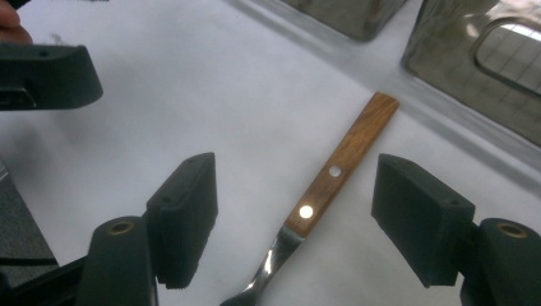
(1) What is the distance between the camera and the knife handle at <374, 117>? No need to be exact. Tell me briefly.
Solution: Seen from the camera, the knife handle at <374, 117> lies at a depth of 0.16 meters.
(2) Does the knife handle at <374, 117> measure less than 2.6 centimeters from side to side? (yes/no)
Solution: yes
